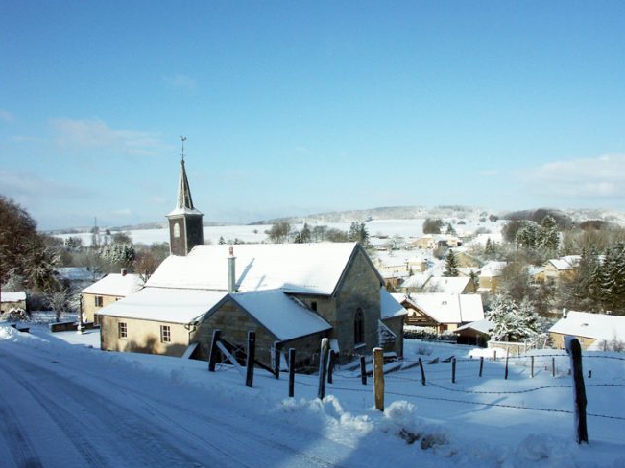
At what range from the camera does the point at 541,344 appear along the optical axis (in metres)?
38.8

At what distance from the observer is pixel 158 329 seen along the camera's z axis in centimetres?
2647

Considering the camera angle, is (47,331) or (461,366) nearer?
(461,366)

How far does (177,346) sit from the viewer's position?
1004 inches

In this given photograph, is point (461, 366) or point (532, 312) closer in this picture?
point (461, 366)

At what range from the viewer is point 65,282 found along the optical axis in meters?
60.7

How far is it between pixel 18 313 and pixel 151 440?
45029 mm

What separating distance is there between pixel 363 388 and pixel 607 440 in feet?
21.8

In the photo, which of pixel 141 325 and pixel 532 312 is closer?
pixel 141 325

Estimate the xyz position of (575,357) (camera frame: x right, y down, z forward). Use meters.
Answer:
(3.45, 1.62, 6.08)

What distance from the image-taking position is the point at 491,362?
23.7 m

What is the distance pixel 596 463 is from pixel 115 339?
28.4 metres

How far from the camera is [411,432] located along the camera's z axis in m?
6.50

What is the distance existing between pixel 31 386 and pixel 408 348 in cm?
2945

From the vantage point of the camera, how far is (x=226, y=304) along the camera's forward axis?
2167cm

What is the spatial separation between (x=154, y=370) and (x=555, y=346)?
3742 centimetres

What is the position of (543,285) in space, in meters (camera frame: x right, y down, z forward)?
(30.62, 6.83, 61.47)

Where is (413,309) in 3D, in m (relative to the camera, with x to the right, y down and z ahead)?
(11.53, 8.65, 53.07)

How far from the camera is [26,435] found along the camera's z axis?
7286 mm

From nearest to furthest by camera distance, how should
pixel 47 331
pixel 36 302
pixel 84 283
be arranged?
pixel 47 331, pixel 36 302, pixel 84 283

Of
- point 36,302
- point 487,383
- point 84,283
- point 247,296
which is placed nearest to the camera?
point 487,383

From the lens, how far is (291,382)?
9.59 m

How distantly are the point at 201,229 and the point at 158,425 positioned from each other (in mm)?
29733
